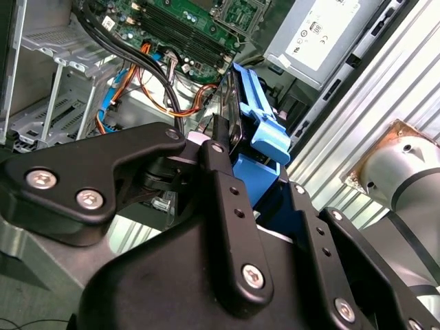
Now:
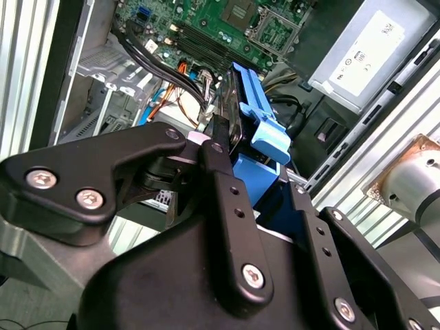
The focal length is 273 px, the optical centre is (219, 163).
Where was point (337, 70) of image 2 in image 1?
[293, 42]
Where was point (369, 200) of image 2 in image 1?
[348, 189]
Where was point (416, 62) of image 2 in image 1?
[373, 33]
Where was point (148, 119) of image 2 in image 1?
[112, 101]
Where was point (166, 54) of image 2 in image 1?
[130, 35]
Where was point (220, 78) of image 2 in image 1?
[186, 59]
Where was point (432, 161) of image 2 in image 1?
[409, 147]
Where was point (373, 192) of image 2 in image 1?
[352, 180]
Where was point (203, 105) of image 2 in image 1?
[167, 87]
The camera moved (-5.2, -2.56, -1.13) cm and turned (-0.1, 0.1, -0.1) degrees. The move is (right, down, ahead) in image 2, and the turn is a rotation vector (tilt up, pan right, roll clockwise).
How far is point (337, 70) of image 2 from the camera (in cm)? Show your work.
In image 1: (293, 42)
Lens distortion: small
Corrected for the turn = (293, 42) rotated by (0.1, -0.1, 0.1) degrees = (293, 42)
Parallax in x = 293 - 337 = -44 px
Pixels from centre = 293 - 219 = 74 px
Depth = (focal length * move right - pixels from centre * move ahead) / parallax = (273 * (-5.2) - 74 * (-1.13)) / (-44) = (-1419.6 - (-83.62)) / (-44) = -1335.98 / (-44) = 30.4 cm
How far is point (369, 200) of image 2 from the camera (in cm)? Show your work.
In image 1: (348, 189)
Lens distortion: small
Corrected for the turn = (348, 189) rotated by (0.1, -0.1, 0.1) degrees = (347, 189)
Parallax in x = 347 - 369 = -22 px
Pixels from centre = 347 - 219 = 128 px
Depth = (focal length * move right - pixels from centre * move ahead) / parallax = (273 * (-5.2) - 128 * (-1.13)) / (-22) = (-1419.6 - (-144.64)) / (-22) = -1274.96 / (-22) = 58.0 cm
